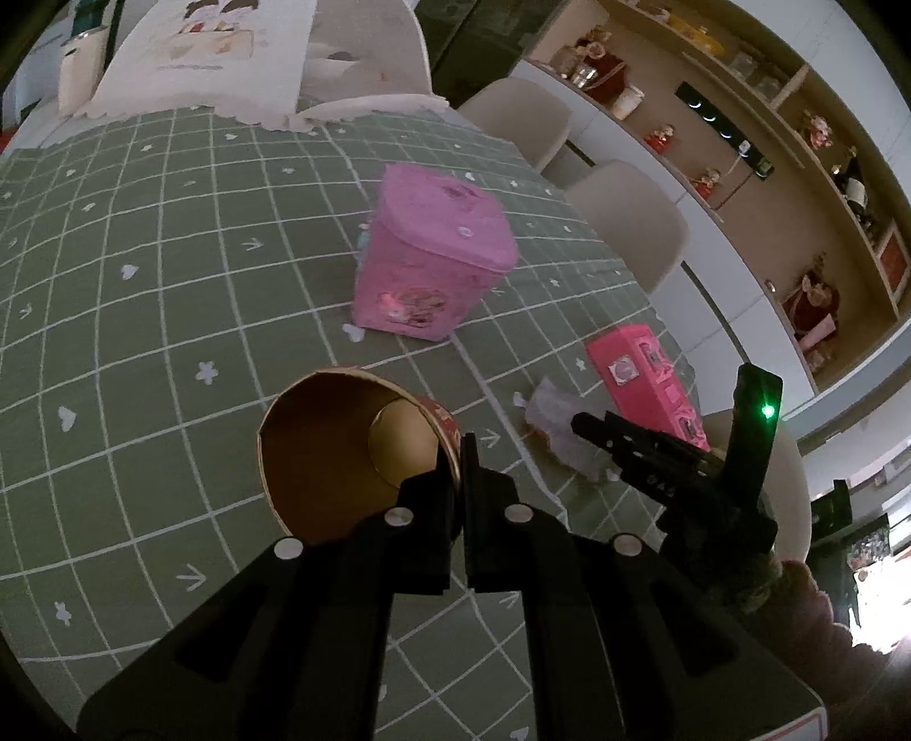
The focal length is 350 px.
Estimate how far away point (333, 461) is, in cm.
13.9
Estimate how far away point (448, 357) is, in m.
0.244
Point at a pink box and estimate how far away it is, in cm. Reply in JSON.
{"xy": [441, 243], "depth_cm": 16.0}
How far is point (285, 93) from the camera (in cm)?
28.8
